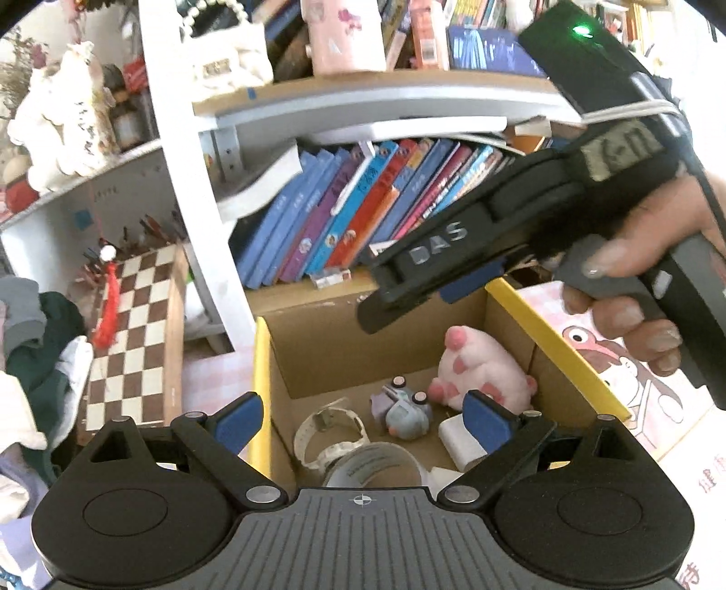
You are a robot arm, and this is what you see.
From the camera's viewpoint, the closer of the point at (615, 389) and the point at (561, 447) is the point at (561, 447).
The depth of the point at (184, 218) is 35 cm.
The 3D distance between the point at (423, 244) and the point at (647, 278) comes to 9 cm.
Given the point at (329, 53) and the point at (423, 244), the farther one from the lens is the point at (329, 53).
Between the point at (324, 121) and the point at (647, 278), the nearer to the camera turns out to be the point at (647, 278).
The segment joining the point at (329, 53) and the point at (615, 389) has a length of 50 cm.
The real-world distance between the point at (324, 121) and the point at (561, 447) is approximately 63 cm.
